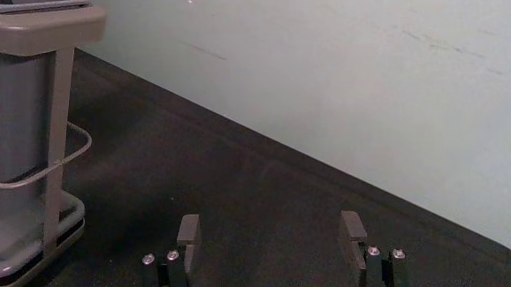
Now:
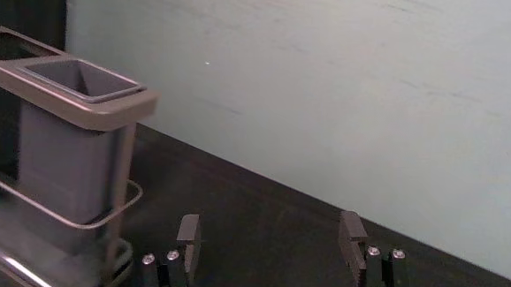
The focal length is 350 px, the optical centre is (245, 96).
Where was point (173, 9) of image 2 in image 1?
out of view
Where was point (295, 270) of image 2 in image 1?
[277, 233]
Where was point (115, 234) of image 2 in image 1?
[57, 192]
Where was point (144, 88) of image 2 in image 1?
[88, 4]
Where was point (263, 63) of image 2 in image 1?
[251, 3]
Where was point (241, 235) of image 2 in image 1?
[218, 192]
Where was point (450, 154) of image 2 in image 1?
[443, 112]
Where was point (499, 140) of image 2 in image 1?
[495, 100]
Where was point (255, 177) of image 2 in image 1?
[237, 127]
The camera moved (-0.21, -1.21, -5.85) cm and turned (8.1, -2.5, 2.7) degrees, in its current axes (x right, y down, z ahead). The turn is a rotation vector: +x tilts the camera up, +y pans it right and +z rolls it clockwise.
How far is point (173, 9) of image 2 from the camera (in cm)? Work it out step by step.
In image 1: out of view, so can't triangulate
Estimated depth ≈ 80.2 cm
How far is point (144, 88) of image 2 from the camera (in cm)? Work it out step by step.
In image 1: (88, 4)
Lens distortion: small
With the camera's turn undone = (88, 4) rotated by (-8.1, 2.5, -2.7) degrees = (107, 63)
Shift in x = 107 - 144 = -37 px
Pixels from centre = 107 - 245 = -138 px
Depth = (focal length * move right - pixels from centre * move ahead) / shift = (350 * (-0.21) - (-138) * (-5.85)) / (-37) = (-73.5 - 807.3) / (-37) = -880.8 / (-37) = 23.8 cm
